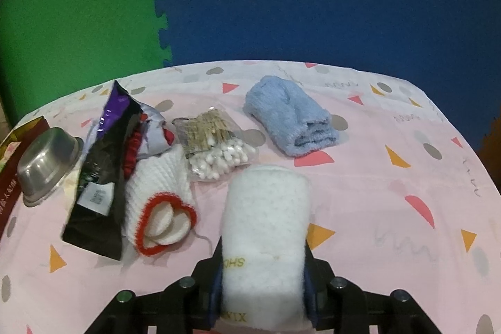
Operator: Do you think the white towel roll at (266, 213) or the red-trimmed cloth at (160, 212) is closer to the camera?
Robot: white towel roll
